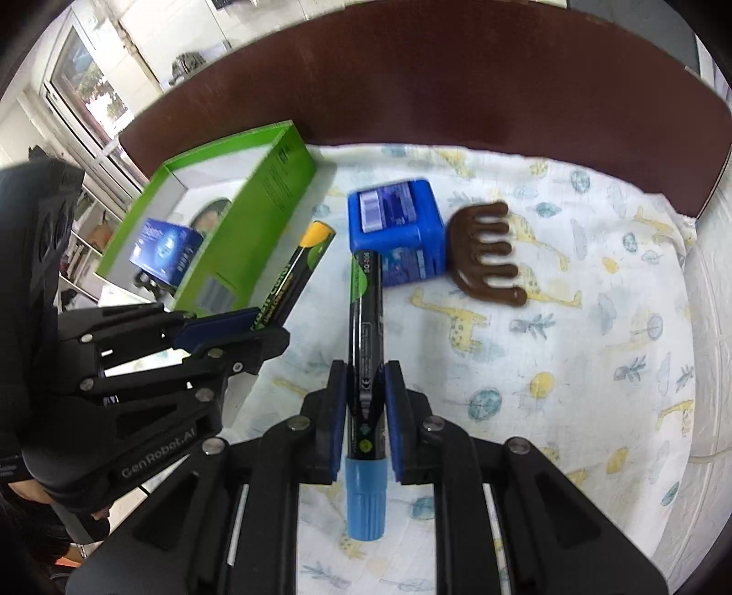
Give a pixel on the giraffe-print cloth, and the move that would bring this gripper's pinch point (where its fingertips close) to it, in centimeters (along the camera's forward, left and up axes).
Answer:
[572, 366], offset (1.4, -13.1, -0.7)

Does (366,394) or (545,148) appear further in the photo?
(545,148)

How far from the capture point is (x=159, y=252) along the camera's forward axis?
21.7 cm

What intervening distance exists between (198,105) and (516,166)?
1.164ft

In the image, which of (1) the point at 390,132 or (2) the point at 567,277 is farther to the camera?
(1) the point at 390,132

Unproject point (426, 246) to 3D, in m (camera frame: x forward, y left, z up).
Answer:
(0.163, -0.035, 0.031)

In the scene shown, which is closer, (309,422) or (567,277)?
(309,422)

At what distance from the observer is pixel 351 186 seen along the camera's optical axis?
26.0 cm

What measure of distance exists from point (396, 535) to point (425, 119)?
308 mm

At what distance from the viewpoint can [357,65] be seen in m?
0.17

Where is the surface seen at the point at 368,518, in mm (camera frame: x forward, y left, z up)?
(93, 0, -93)

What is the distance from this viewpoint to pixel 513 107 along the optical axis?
0.16 metres

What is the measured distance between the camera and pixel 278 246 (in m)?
0.25

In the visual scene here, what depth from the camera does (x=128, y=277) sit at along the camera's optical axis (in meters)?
0.30

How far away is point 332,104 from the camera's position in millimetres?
212

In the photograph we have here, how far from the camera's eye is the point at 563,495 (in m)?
0.04

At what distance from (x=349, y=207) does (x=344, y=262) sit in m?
0.06

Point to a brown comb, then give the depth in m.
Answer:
[463, 256], 0.186 m

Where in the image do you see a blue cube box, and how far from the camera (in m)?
[395, 238], 0.157 m

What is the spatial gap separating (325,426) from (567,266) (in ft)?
0.65

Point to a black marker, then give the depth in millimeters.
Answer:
(365,329), 127 millimeters
